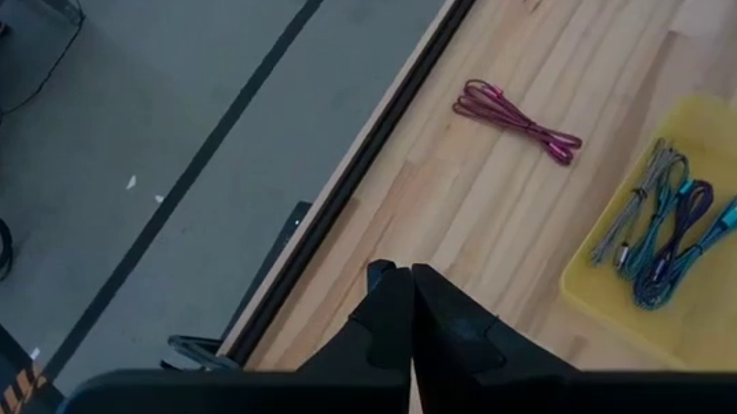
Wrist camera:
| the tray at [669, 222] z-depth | 46.6 centimetres. |
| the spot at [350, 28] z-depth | 176.9 centimetres. |
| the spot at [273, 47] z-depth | 184.0 centimetres. |
